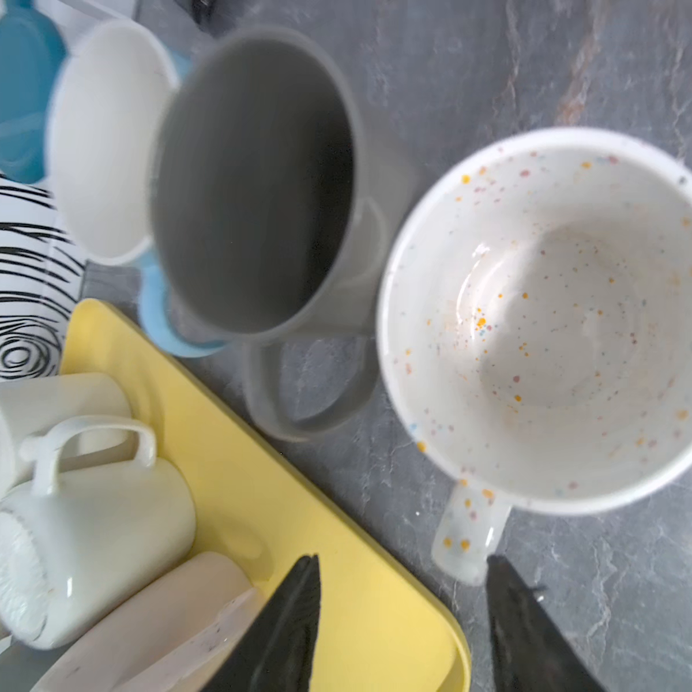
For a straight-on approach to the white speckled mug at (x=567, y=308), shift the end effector 7.8 centimetres to the right and 2.4 centimetres up.
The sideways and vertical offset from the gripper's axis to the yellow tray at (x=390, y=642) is 0.6 centimetres to the left and 15.6 centimetres down.
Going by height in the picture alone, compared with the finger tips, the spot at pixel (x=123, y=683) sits lower.
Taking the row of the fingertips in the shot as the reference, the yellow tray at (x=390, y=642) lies below it.
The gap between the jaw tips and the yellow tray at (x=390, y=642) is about 17.1 centimetres.
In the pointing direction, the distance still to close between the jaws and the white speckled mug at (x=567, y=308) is 10.8 centimetres.
